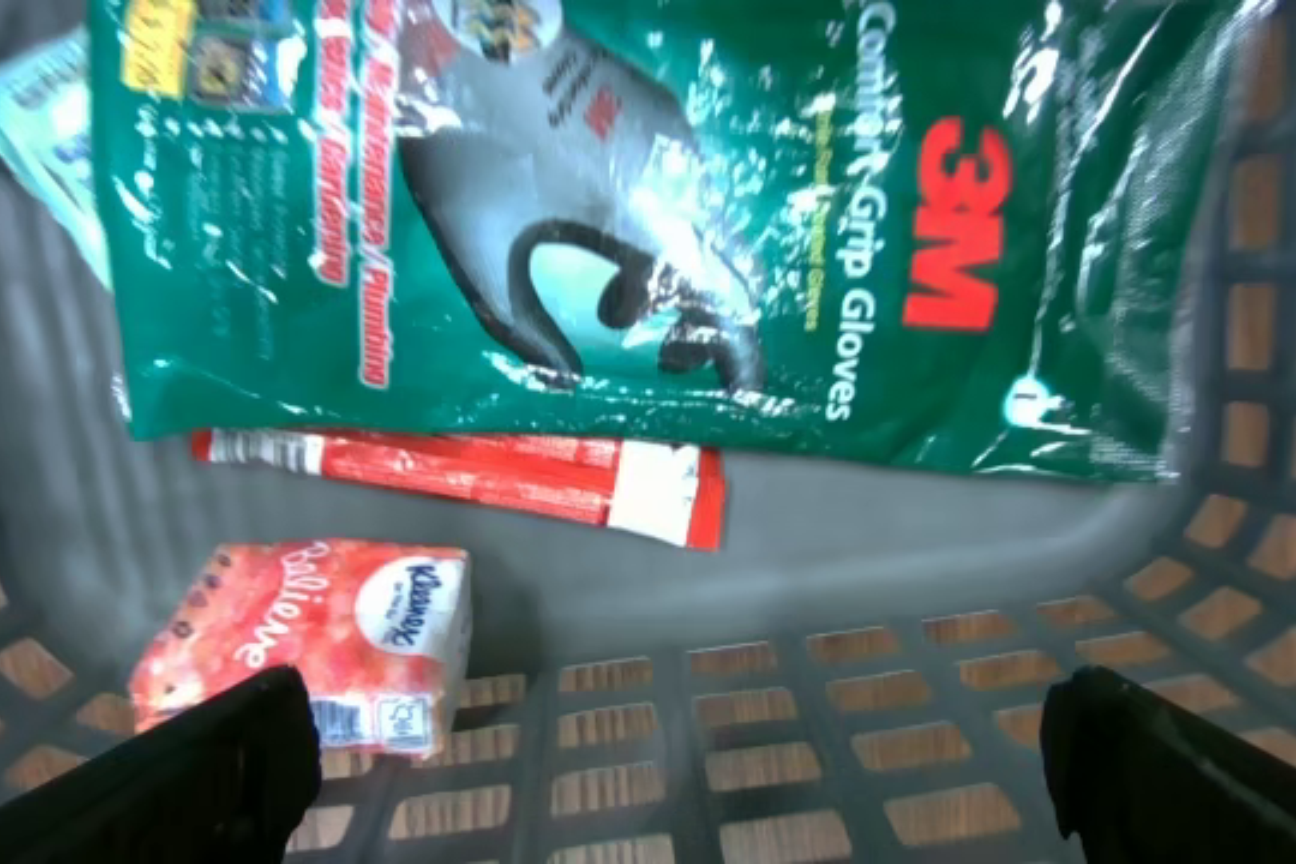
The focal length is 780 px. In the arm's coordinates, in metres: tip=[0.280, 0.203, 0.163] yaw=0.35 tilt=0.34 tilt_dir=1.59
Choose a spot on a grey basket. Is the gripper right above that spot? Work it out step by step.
Grey basket: at (908, 596)
Spot straight below the gripper: (637, 485)
Offset right in the image ≈ 0.088 m
Offset up in the image ≈ -0.039 m
Image right, in the arm's axes = (cos(yaw), sin(yaw)) = (cos(0.35), sin(0.35)) = (0.939, 0.343)
Image up, in the arm's axes = (-sin(yaw), cos(yaw)) = (-0.343, 0.939)
Move = offset right × image right + offset up × image up = 0.088 × (0.939, 0.343) + (-0.039) × (-0.343, 0.939) = (0.096, -0.006) m
New position = tip + move = (0.280, 0.203) + (0.096, -0.006) = (0.376, 0.197) m
Distance to move = √(0.096² + (-0.006)²) = 0.096 m
Lined up (within 0.02 m)? 0.096 ≥ 0.02, so no
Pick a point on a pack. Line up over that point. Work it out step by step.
Pack: at (790, 226)
Spot straight below the gripper: (637, 485)
Offset right in the image ≈ 0.041 m
Offset up in the image ≈ 0.074 m
Image right, in the arm's axes = (cos(yaw), sin(yaw)) = (cos(0.35), sin(0.35)) = (0.939, 0.343)
Image up, in the arm's axes = (-sin(yaw), cos(yaw)) = (-0.343, 0.939)
Move = offset right × image right + offset up × image up = 0.041 × (0.939, 0.343) + 0.074 × (-0.343, 0.939) = (0.013, 0.084) m
New position = tip + move = (0.280, 0.203) + (0.013, 0.084) = (0.293, 0.287) m
Distance to move = √(0.013² + 0.084²) = 0.085 m
Lined up already (within 0.02 m)? 0.085 ≥ 0.02, so no
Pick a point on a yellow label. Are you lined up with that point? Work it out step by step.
Yellow label: at (159, 73)
Spot straight below the gripper: (637, 485)
Offset right in the image ≈ -0.108 m
Offset up in the image ≈ 0.103 m
Image right, in the arm's axes = (cos(yaw), sin(yaw)) = (cos(0.35), sin(0.35)) = (0.939, 0.343)
Image up, in the arm's axes = (-sin(yaw), cos(yaw)) = (-0.343, 0.939)
Move = offset right × image right + offset up × image up = -0.108 × (0.939, 0.343) + 0.103 × (-0.343, 0.939) = (-0.137, 0.060) m
New position = tip + move = (0.280, 0.203) + (-0.137, 0.060) = (0.143, 0.263) m
Distance to move = √((-0.137)² + 0.060²) = 0.150 m
Lined up (within 0.02 m)? 0.150 ≥ 0.02, so no
